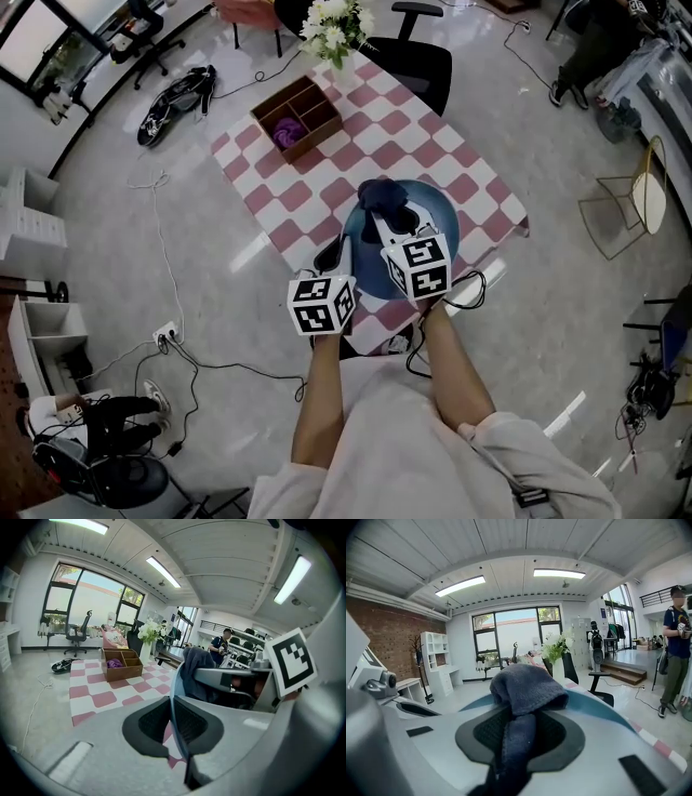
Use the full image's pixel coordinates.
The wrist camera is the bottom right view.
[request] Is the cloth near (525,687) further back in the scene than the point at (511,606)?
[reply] No
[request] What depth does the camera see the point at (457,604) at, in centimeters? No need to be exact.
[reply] 285 centimeters
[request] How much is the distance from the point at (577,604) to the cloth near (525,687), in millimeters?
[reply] 4310 millimeters
